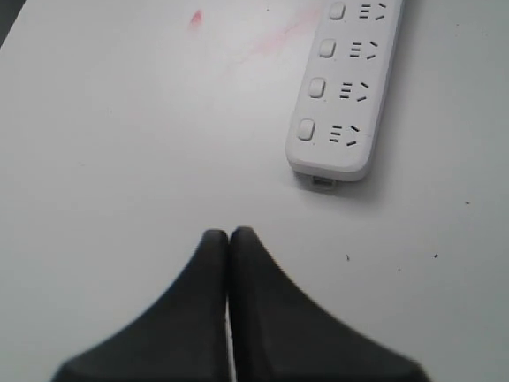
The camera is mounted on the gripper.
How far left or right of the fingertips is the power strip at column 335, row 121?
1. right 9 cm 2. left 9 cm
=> 1
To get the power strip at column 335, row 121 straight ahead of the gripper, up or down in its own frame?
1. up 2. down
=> 2
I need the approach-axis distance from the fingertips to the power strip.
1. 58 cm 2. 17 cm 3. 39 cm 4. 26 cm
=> 4
